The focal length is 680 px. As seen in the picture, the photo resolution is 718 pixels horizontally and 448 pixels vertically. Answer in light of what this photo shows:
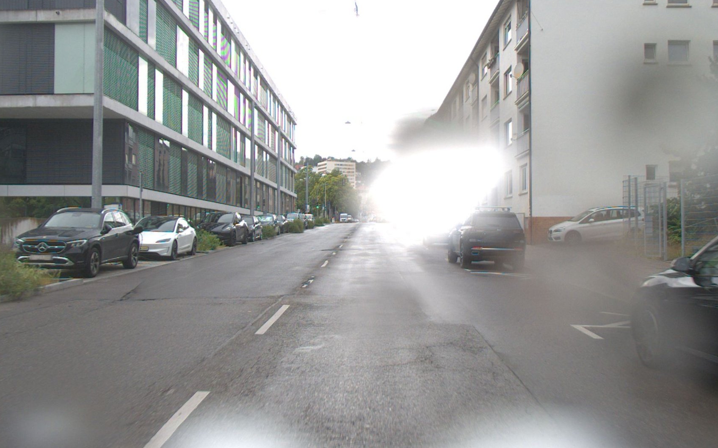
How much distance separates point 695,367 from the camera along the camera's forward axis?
6492 mm

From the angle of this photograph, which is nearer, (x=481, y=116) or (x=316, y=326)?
(x=316, y=326)

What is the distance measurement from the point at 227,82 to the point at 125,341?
162 ft

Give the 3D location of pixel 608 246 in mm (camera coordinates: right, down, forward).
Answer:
(11019, 931, 30015)

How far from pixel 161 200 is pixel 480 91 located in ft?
76.5

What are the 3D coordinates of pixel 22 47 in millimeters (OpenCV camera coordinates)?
(-14711, -7389, 30001)

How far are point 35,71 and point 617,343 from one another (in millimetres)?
28904

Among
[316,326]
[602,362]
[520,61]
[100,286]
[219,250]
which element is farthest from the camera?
[520,61]

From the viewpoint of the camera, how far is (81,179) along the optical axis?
3305 centimetres

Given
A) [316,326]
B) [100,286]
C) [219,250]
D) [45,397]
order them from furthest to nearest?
1. [219,250]
2. [100,286]
3. [316,326]
4. [45,397]

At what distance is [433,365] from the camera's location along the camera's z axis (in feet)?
25.1

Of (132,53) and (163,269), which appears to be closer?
(163,269)

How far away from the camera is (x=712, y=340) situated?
243 inches

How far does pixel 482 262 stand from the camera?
21416mm

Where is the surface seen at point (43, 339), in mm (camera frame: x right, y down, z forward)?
(-4370, 1526, 9560)

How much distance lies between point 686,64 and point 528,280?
20.0 m

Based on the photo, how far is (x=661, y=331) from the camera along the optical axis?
7260mm

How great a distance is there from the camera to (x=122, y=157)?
33147 millimetres

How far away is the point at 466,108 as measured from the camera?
55.5 m

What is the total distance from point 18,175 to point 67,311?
2334 cm

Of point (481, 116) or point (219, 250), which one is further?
point (481, 116)

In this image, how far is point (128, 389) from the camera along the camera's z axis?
6.60 m

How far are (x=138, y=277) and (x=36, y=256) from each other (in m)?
2.93
